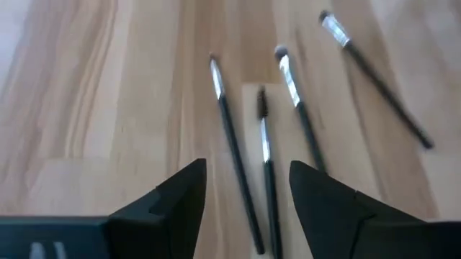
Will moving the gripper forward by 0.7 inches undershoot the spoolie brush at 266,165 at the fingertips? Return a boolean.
true
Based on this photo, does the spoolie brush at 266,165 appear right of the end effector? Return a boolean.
true
